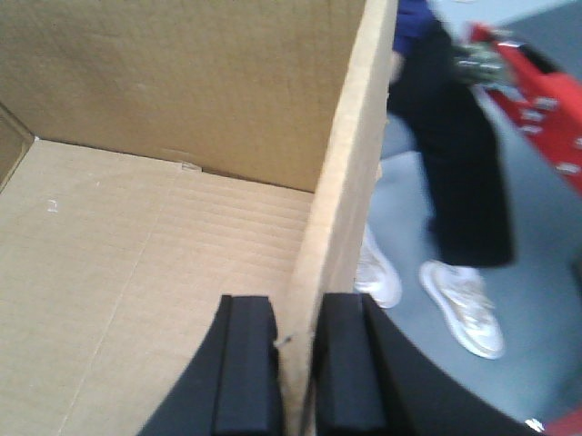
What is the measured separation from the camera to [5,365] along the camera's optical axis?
0.941ft

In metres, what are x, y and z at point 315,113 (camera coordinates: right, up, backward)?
(0.014, 0.051, -0.252)

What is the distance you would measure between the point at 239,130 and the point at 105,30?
9.3cm

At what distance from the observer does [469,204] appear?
98.1cm

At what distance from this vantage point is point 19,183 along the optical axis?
1.190 ft

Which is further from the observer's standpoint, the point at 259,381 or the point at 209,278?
the point at 209,278

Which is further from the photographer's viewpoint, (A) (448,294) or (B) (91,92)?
(A) (448,294)

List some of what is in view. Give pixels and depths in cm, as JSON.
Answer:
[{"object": "carton", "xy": [137, 272], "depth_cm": 31.1}]

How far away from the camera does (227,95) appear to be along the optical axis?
0.862 ft

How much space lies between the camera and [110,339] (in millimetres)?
291

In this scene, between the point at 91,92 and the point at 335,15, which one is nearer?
the point at 335,15

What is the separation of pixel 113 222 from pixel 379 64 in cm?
25.3

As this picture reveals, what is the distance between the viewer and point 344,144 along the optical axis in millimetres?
112

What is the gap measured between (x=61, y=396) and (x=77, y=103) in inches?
7.72

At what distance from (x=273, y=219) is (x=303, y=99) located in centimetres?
10.5

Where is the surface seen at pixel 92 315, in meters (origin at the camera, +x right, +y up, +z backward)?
(-0.132, -0.075, -0.301)

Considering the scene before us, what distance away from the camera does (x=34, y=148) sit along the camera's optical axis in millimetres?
376

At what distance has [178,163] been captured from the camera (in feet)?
1.141
